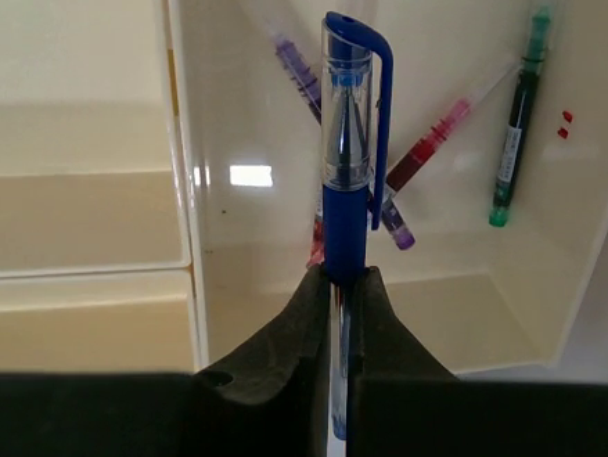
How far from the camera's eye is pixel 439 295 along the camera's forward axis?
298 mm

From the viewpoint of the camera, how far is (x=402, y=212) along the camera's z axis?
0.923 feet

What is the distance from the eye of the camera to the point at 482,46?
0.235 metres

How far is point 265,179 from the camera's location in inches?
10.22

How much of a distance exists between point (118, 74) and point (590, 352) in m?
0.254

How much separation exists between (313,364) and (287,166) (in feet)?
0.595

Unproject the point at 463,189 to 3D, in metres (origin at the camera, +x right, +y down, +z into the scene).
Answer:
(0.084, -0.021, 0.278)

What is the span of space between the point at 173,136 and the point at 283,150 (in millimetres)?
85

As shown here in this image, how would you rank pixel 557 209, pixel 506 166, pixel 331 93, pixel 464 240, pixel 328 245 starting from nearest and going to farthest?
pixel 331 93
pixel 328 245
pixel 557 209
pixel 506 166
pixel 464 240

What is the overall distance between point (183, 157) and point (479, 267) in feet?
0.654

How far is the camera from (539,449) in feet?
0.099

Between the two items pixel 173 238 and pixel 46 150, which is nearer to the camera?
pixel 173 238

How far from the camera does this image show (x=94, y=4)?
0.212m

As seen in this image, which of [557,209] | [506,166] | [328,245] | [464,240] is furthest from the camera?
[464,240]

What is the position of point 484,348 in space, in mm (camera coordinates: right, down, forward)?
(90, 60, 265)

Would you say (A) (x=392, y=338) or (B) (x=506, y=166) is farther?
(B) (x=506, y=166)

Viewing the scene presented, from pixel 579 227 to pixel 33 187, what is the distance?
0.768ft

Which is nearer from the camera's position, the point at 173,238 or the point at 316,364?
the point at 316,364

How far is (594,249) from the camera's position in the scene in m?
0.218

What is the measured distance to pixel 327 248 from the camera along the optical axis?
0.129m

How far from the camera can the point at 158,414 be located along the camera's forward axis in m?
0.034

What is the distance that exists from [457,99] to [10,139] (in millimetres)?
195

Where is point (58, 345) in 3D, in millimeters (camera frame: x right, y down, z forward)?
(-113, 54, 269)
